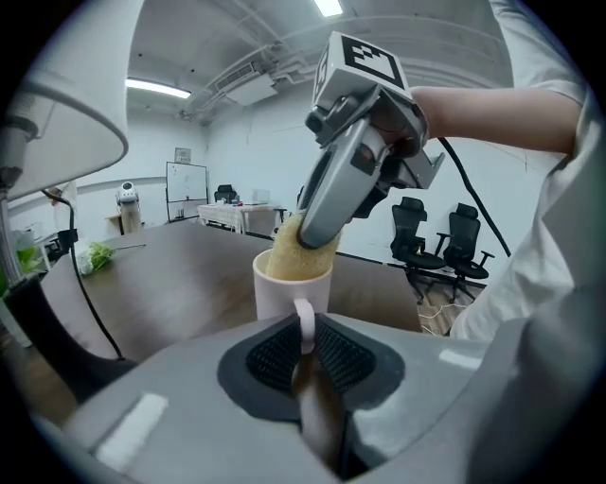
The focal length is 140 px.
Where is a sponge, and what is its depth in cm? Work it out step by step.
Position in the image: (291, 263)
Endpoints: (275, 242), (333, 260)
Size in the image = sqrt((333 - 275)^2 + (260 - 242)^2) = 61 px
True size ≈ 5.2 cm
Depth = focal length * true size / size in the image = 140 * 5.2 / 61 = 11.9 cm
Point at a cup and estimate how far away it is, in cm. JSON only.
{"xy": [276, 296], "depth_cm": 11.7}
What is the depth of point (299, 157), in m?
2.172
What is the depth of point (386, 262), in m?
2.106
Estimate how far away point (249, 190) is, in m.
2.754
